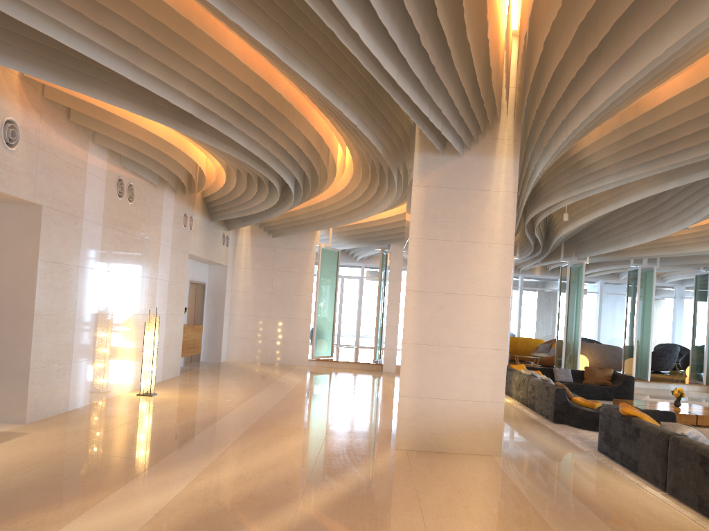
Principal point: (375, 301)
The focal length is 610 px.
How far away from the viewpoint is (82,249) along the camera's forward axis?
8.35 meters

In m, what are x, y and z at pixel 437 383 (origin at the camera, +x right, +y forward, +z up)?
(0.72, 7.23, -0.97)

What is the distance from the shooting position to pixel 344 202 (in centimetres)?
1261

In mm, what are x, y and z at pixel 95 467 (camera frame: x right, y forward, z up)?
(-2579, 5644, -1529)

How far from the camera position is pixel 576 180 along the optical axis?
348 inches

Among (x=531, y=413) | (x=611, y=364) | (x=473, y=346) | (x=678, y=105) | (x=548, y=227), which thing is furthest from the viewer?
(x=611, y=364)

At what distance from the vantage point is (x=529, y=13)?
4688 millimetres

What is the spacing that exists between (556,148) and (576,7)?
2.29m

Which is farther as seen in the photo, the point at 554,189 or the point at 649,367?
the point at 649,367

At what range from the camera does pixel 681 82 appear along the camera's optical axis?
595 centimetres

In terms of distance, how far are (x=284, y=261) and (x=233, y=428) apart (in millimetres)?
9729

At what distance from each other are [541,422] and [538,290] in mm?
15356

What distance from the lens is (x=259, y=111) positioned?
688 centimetres

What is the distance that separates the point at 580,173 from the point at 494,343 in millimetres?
3019

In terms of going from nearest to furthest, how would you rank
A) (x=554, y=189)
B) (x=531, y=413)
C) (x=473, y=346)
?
(x=473, y=346) < (x=554, y=189) < (x=531, y=413)

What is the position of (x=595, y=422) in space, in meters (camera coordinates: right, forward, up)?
(3.32, 9.27, -1.84)

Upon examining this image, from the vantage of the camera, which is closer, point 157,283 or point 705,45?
point 705,45

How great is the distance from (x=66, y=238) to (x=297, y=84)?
3.87 meters

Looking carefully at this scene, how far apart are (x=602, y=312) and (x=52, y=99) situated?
71.5 ft

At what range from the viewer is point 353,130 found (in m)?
7.13

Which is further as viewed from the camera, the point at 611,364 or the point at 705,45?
the point at 611,364

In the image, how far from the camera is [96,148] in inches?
337

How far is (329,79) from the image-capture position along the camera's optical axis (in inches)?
216
